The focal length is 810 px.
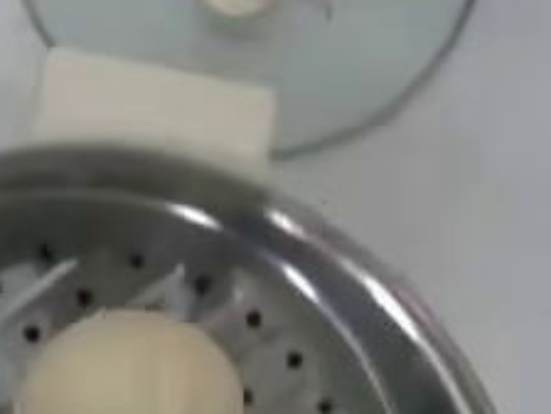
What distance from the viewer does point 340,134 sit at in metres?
0.499

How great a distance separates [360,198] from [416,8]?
11.7cm

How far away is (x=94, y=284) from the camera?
30.6cm

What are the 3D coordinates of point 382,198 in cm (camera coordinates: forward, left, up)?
(50.5, -6.0, 0.4)

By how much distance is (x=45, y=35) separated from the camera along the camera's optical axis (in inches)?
18.19

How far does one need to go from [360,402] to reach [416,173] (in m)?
0.232

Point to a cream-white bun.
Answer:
(131, 410)

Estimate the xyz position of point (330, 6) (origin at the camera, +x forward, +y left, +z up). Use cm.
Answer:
(50.6, -2.9, 11.6)

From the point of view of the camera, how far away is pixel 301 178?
494 mm

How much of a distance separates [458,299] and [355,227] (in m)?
0.075

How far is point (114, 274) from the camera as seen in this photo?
306mm

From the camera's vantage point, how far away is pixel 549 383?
0.520m

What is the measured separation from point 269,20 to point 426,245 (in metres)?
0.161

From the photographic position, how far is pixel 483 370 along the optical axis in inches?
20.13

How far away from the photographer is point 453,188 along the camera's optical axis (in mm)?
518
